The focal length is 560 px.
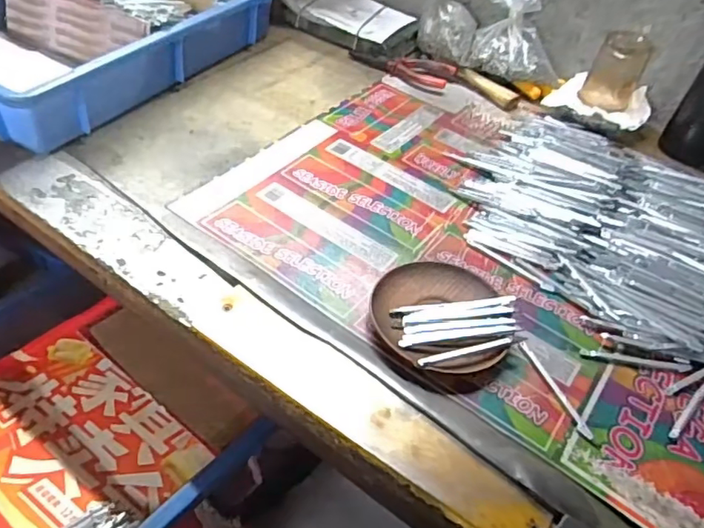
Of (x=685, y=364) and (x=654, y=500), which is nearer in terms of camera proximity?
(x=654, y=500)

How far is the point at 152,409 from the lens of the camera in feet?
1.827

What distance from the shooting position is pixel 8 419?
524mm

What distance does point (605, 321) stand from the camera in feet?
1.616

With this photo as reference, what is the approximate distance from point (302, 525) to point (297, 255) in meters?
0.553

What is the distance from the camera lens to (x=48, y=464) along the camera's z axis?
50.0 centimetres

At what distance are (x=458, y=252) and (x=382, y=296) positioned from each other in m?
0.108

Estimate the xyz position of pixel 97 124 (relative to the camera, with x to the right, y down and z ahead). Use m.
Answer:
(-0.278, -0.151, 0.592)

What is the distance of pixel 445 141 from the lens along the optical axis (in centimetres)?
68.5

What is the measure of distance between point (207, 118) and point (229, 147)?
0.065 m

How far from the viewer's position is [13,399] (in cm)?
54.0

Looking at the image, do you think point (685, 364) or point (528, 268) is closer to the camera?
point (685, 364)

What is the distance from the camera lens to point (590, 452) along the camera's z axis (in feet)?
1.349

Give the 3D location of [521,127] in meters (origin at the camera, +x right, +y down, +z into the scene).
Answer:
(0.206, -0.167, 0.714)

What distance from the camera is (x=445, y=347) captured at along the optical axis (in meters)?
0.446

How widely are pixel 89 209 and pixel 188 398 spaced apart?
214mm

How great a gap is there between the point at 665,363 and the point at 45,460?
1.814 ft

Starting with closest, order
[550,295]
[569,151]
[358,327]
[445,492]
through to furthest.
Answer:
[445,492]
[358,327]
[550,295]
[569,151]

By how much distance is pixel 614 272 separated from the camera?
53.7cm

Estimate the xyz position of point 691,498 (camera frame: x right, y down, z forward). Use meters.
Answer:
(0.231, 0.161, 0.399)

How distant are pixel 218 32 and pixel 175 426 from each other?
19.15 inches

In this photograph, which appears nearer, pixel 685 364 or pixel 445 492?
pixel 445 492

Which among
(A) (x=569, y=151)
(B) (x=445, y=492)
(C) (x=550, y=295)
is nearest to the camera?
(B) (x=445, y=492)
